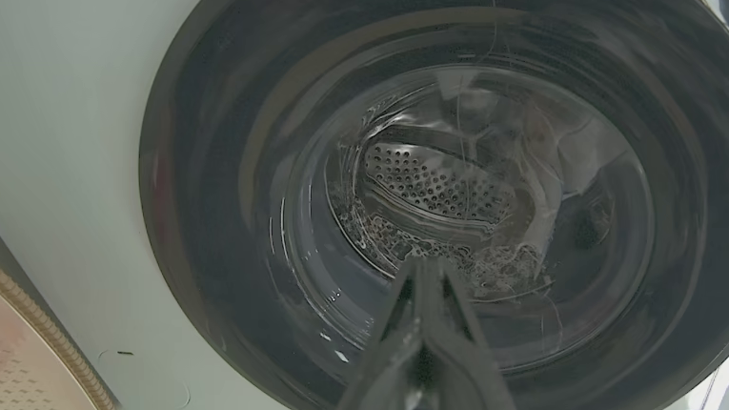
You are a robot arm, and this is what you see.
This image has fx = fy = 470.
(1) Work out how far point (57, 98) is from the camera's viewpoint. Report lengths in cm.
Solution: About 38.0 cm
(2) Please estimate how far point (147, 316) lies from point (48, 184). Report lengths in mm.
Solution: About 149 mm
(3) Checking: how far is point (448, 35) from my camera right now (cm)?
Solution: About 29.8 cm
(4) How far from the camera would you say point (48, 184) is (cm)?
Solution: About 42.2 cm
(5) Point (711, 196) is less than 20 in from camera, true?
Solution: Yep
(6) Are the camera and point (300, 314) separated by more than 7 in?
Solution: Yep
